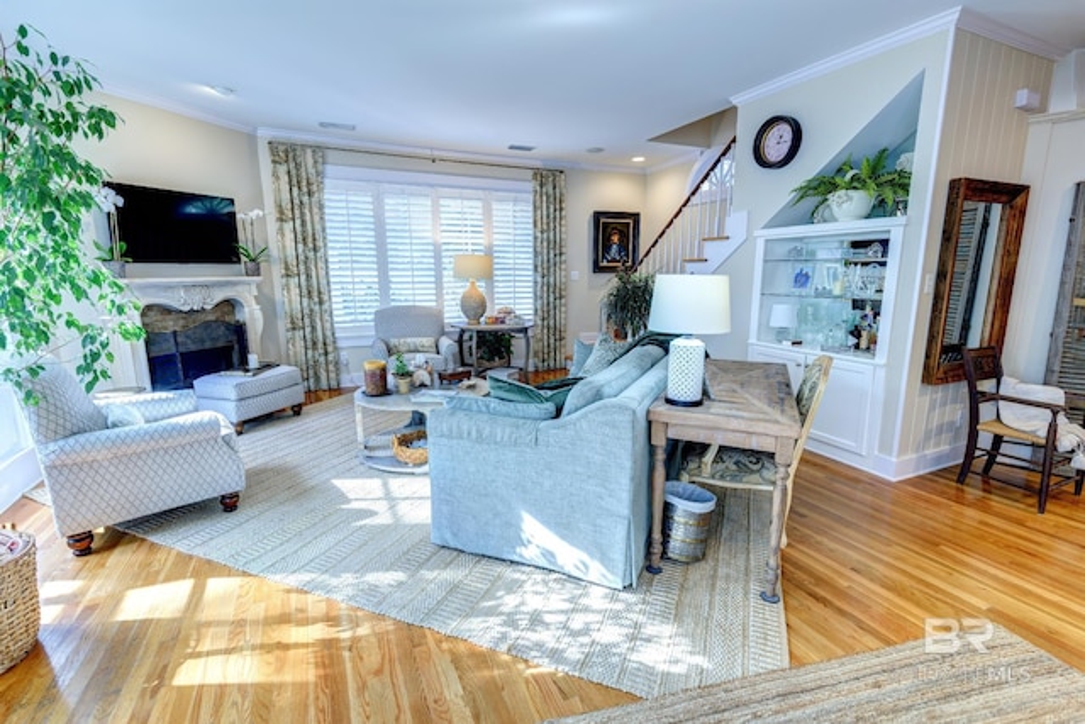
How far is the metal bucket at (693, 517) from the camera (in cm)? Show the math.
Opposite edges: (688, 482), (688, 563)
Real size ≈ 37.0 cm
Size in the image = 563 - 482 = 81 px
Focal length ≈ 520 px
Depth = focal length · real size / size in the image = 520 · 37.0 / 81 = 237.5 cm
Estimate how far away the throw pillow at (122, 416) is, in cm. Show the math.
Opposite edges: (106, 420), (143, 416)
Real size ≈ 20.0 cm
Size in the image = √((143 - 106)² + (420 - 416)²) = 37 px
Depth = focal length · real size / size in the image = 520 · 20.0 / 37 = 281.1 cm
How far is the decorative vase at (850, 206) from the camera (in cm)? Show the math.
Opposite edges: (826, 202), (874, 202)
Real size ≈ 32.0 cm
Size in the image = 874 - 826 = 48 px
Depth = focal length · real size / size in the image = 520 · 32.0 / 48 = 346.7 cm
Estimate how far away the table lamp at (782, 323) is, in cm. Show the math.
Opposite edges: (784, 302), (784, 342)
Real size ≈ 30.2 cm
Size in the image = 342 - 302 = 40 px
Depth = focal length · real size / size in the image = 520 · 30.2 / 40 = 392.6 cm
